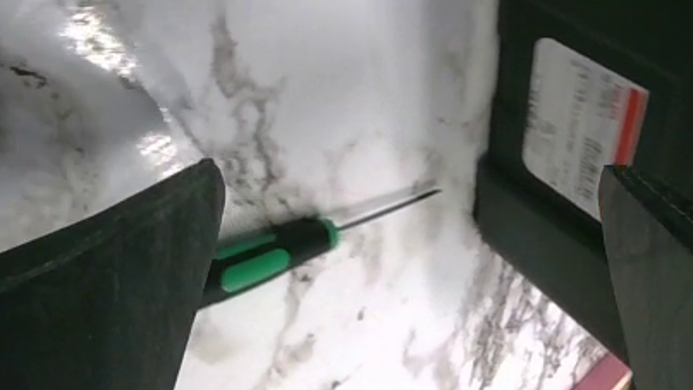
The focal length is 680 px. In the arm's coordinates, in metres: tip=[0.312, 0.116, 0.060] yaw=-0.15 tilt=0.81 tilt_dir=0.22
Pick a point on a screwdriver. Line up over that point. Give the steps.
Screwdriver: pixel (245, 265)
Where the gripper would land: (289, 93)
Offset right in the image ≈ -0.027 m
Offset up in the image ≈ -0.038 m
Image right, in the arm's axes = (cos(yaw), sin(yaw)) = (cos(-0.15), sin(-0.15)) = (0.989, -0.149)
Image up, in the arm's axes = (-sin(yaw), cos(yaw)) = (0.149, 0.989)
Move = offset right × image right + offset up × image up = -0.027 × (0.989, -0.149) + (-0.038) × (0.149, 0.989) = (-0.032, -0.034) m
Target = tip + move = (0.312, 0.116) + (-0.032, -0.034) = (0.280, 0.082) m
Length of the move = √((-0.032)² + (-0.034)²) = 0.047 m
Already lined up (within 0.02 m)? 0.047 ≥ 0.02, so no
